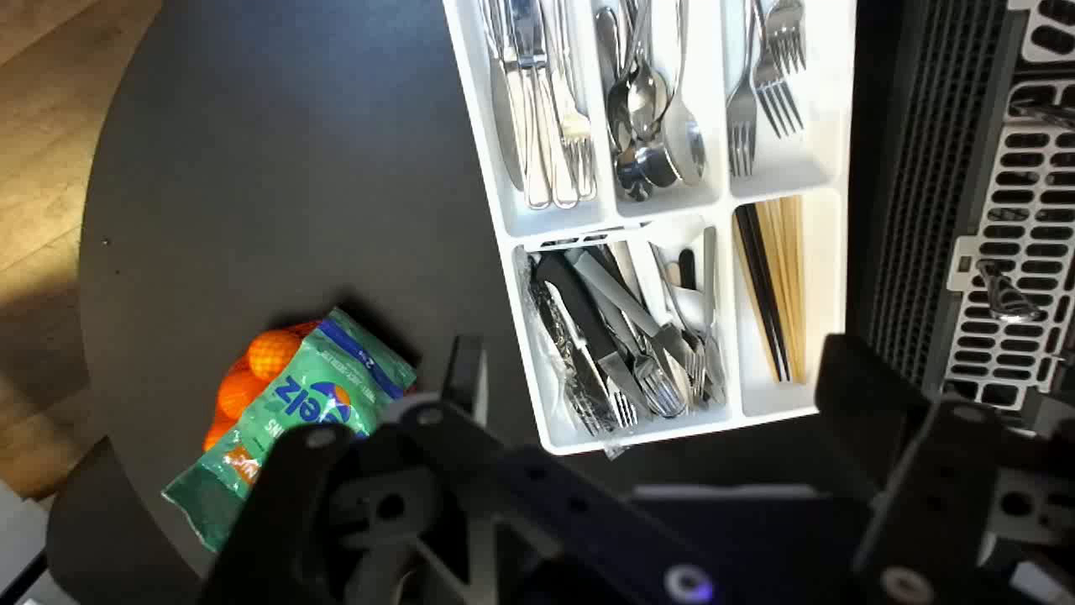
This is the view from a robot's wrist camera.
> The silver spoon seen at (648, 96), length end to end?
Around 53mm
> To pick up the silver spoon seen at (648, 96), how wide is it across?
Around 34mm
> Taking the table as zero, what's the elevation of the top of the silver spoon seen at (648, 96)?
Around 16mm
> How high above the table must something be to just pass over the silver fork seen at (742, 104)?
Around 17mm
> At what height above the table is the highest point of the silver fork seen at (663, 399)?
Around 37mm
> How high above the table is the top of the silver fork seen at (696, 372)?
Around 38mm
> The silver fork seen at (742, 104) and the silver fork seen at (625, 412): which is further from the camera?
The silver fork seen at (625, 412)
